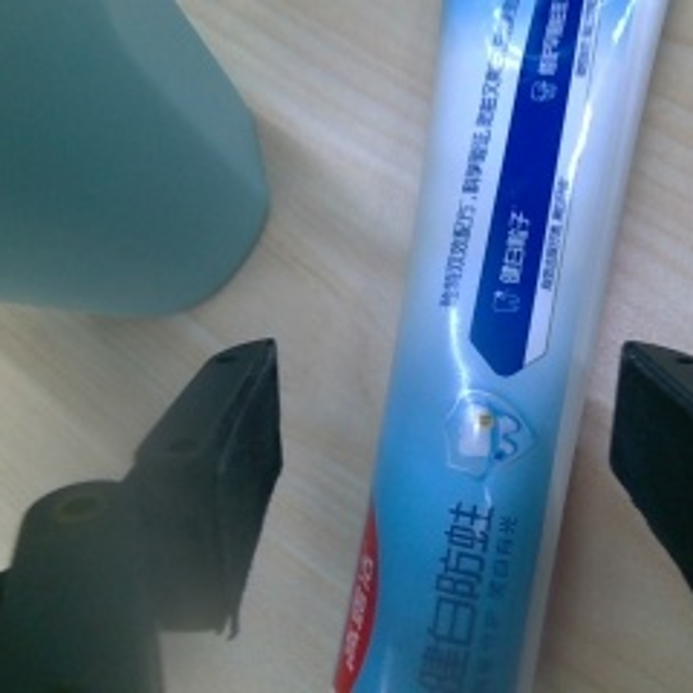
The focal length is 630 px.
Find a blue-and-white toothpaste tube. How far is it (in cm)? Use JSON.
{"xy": [547, 59], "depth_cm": 13.0}
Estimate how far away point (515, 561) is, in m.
0.109
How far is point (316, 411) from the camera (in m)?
0.156
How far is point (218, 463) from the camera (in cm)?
7.1
